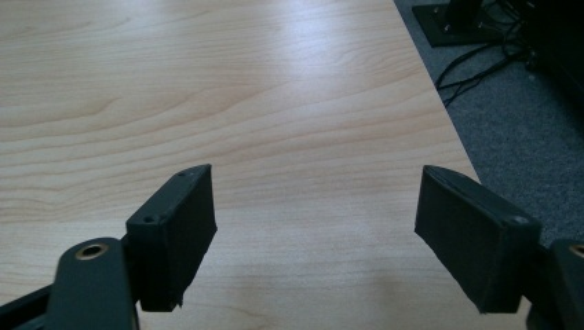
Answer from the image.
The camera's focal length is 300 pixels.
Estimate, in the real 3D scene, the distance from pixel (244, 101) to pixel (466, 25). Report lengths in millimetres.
1373 millimetres

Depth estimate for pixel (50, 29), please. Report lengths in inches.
9.7 inches

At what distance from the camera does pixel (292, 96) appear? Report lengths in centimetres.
18.3 centimetres

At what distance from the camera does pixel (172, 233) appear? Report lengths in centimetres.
7.0 centimetres

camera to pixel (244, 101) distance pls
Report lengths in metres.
0.184 metres

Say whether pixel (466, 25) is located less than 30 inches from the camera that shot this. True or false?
false

